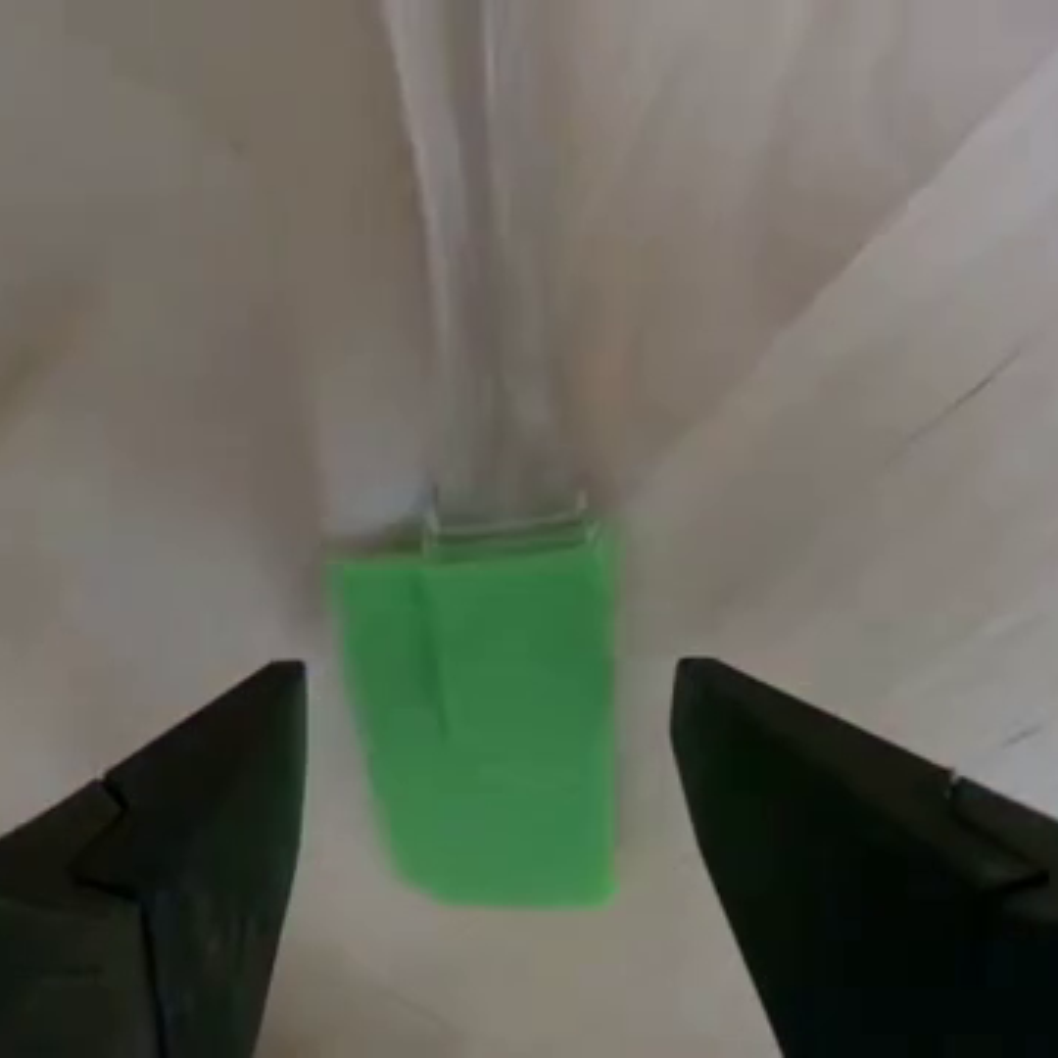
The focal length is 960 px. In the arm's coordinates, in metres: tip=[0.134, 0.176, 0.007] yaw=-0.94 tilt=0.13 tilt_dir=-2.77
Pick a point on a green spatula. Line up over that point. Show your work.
Green spatula: at (480, 606)
Where the gripper would land: (479, 598)
Error right in the picture: about 0.000 m
Error up in the picture: about -0.001 m
Picture right, in the arm's axes = (cos(yaw), sin(yaw)) = (cos(-0.94), sin(-0.94)) = (0.590, -0.808)
Picture up, in the arm's axes = (-sin(yaw), cos(yaw)) = (0.808, 0.590)
Move = error right * picture right + error up * picture up = 0.000 * (0.590, -0.808) + (-0.001) * (0.808, 0.590) = (-0.001, -0.001) m
New position = tip + move = (0.134, 0.176) + (-0.001, -0.001) = (0.133, 0.175) m
Length of the move = sqrt((-0.001)^2 + (-0.001)^2) = 0.001 m
Already lined up (within 0.02 m)? 0.001 < 0.02, so yes
